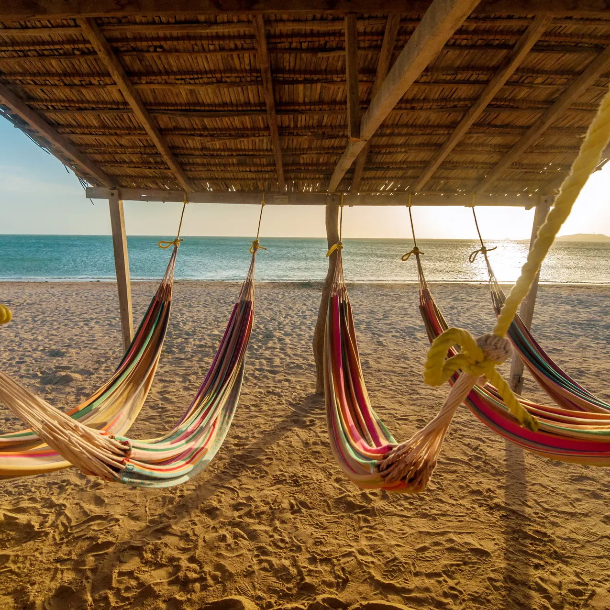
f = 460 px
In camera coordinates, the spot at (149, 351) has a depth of 3.10 metres.
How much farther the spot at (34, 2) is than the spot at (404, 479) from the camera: 0.42 metres.
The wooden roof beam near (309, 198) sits 3.87 metres from the camera.
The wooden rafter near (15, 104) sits 2.82 metres from the camera.
